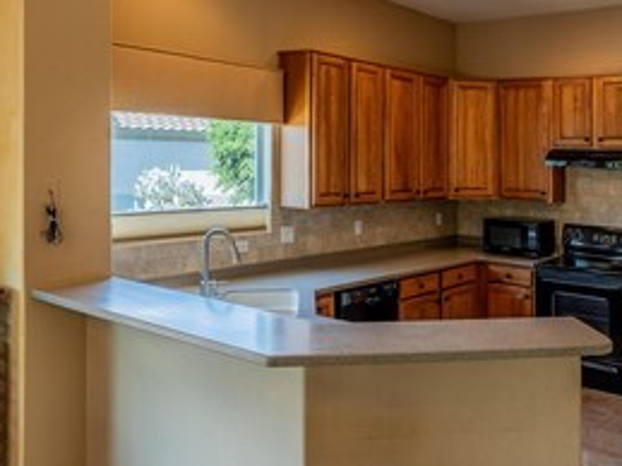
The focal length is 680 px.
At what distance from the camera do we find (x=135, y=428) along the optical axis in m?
3.26

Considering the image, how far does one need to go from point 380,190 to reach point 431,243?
121 centimetres

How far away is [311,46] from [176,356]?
265 cm

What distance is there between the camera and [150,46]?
3972mm

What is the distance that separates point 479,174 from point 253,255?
2.11 metres

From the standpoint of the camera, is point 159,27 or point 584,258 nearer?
point 159,27

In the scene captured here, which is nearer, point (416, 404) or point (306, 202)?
point (416, 404)

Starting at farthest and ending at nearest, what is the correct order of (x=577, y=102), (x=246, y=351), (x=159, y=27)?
1. (x=577, y=102)
2. (x=159, y=27)
3. (x=246, y=351)

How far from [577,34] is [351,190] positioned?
7.91ft

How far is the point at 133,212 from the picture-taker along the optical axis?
4.14 metres

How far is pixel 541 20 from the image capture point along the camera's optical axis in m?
5.55

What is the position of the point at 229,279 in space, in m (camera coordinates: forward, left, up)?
(4.47, 0.46, -0.28)

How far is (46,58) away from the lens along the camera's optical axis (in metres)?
3.20

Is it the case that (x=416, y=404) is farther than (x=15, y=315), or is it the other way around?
(x=15, y=315)

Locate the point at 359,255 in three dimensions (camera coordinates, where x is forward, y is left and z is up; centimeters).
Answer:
(536, -40, -17)

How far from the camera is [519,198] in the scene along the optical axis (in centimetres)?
552

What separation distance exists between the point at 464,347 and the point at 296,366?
0.53 meters

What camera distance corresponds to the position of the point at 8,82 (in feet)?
10.6

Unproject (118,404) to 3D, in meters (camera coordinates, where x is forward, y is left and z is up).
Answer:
(3.35, 0.81, -0.75)

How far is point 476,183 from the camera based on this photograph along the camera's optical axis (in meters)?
5.63

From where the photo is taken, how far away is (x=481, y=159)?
5616 mm

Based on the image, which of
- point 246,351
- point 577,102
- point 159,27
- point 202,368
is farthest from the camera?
point 577,102

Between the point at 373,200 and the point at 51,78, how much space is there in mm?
2417
